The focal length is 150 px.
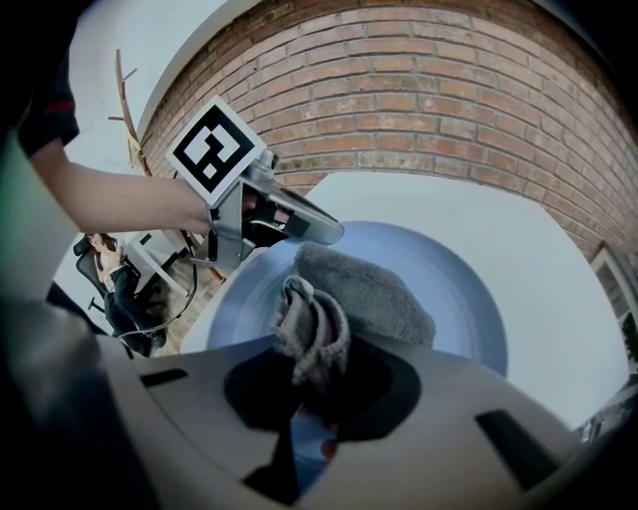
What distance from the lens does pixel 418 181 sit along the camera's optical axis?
0.38 m

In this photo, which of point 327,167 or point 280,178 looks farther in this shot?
point 280,178

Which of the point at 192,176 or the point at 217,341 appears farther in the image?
the point at 217,341

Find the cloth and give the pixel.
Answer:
(371, 292)

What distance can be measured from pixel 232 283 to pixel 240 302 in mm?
22

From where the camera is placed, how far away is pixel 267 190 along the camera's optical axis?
0.12 meters

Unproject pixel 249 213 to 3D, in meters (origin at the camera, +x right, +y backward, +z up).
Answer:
(-0.074, -0.138, 0.039)

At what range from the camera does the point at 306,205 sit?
0.533 ft

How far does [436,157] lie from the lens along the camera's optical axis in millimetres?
353

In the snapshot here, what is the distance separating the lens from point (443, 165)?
0.36 metres

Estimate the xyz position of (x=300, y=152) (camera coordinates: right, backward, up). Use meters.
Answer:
(-0.089, -0.495, 0.370)

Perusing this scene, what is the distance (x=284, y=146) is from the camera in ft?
1.62

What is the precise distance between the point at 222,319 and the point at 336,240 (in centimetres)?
15.1

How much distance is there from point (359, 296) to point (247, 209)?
12.7 cm

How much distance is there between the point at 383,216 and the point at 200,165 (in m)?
0.28

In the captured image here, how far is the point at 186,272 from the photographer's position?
1566 mm

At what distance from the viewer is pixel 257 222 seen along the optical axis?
0.15 metres

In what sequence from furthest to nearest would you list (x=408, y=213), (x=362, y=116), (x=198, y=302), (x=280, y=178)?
1. (x=198, y=302)
2. (x=280, y=178)
3. (x=362, y=116)
4. (x=408, y=213)
